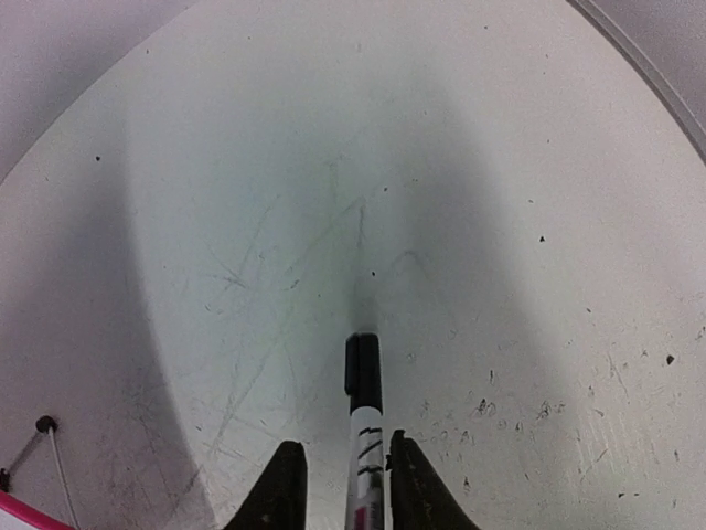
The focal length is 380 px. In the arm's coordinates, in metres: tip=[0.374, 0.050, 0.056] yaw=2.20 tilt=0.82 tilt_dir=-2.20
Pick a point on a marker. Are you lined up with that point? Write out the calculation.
Marker: at (364, 387)
Where the gripper would land if it went straight down: (397, 431)
Gap right in the image ≈ -0.009 m
Gap up in the image ≈ 0.019 m
Image right, in the arm's axes = (cos(yaw), sin(yaw)) = (cos(2.20), sin(2.20)) = (-0.589, 0.808)
Image up, in the arm's axes = (-sin(yaw), cos(yaw)) = (-0.808, -0.589)
Move = gap right × image right + gap up × image up = -0.009 × (-0.589, 0.808) + 0.019 × (-0.808, -0.589) = (-0.010, -0.018) m
New position = tip + move = (0.374, 0.050) + (-0.010, -0.018) = (0.364, 0.032) m
Length of the move = √((-0.010)² + (-0.018)²) = 0.021 m
Lined up (within 0.02 m)? 0.021 ≥ 0.02, so no
